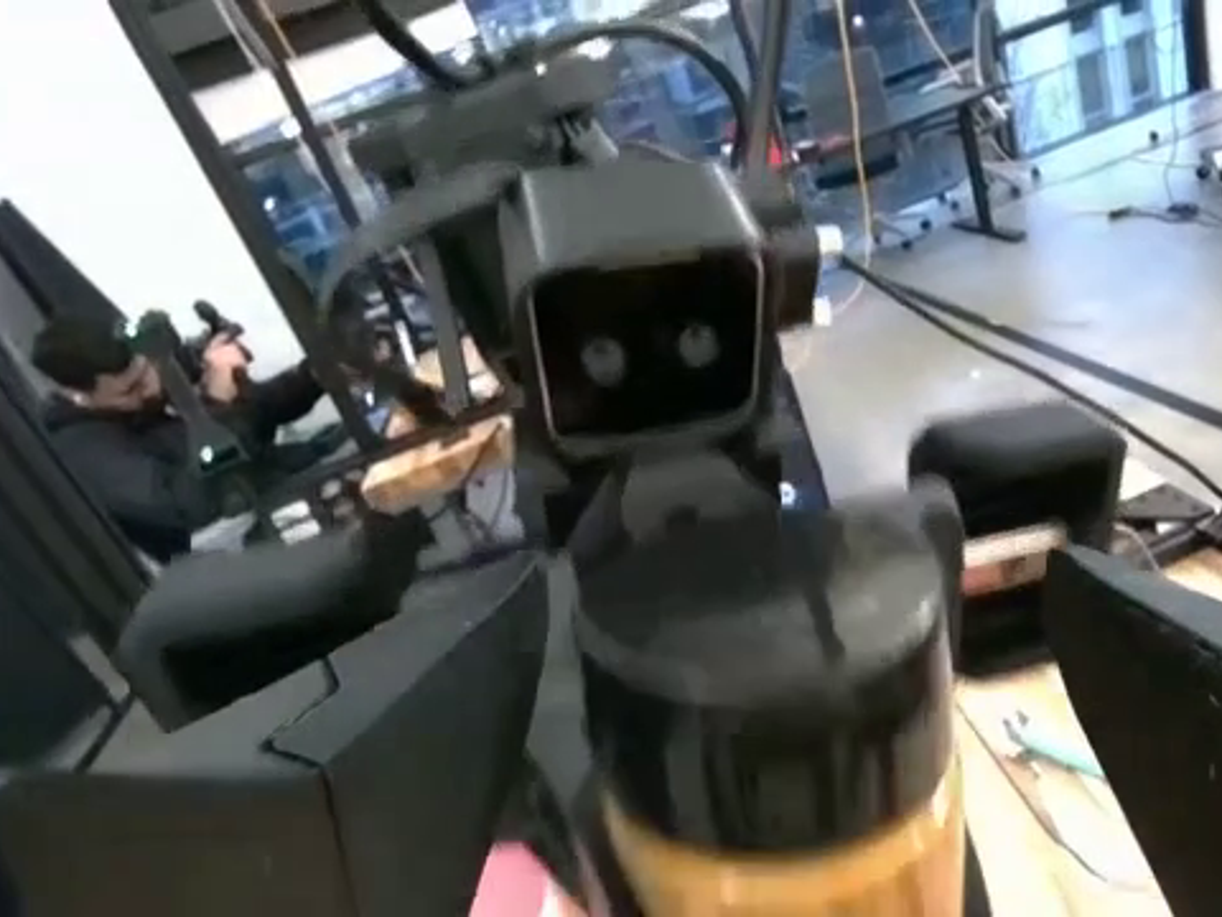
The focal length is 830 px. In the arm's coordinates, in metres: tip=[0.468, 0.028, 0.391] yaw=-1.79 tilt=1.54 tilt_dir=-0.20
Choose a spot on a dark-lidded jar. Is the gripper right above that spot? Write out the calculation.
Dark-lidded jar: pixel (759, 625)
Going straight down, the gripper lands at: (817, 594)
Gap right in the picture ~ -0.005 m
Gap up in the picture ~ -0.019 m
Picture right, in the arm's axes = (cos(yaw), sin(yaw)) = (cos(-1.79), sin(-1.79)) = (-0.217, -0.976)
Picture up, in the arm's axes = (-sin(yaw), cos(yaw)) = (0.976, -0.217)
Move = gap right * picture right + gap up * picture up = -0.005 * (-0.217, -0.976) + (-0.019) * (0.976, -0.217) = (-0.017, 0.009) m
Goal = tip + move = (0.468, 0.028) + (-0.017, 0.009) = (0.451, 0.037) m
Distance to move = sqrt((-0.017)**2 + 0.009**2) = 0.019 m
Lined up (within 0.02 m)? 0.019 < 0.02, so yes
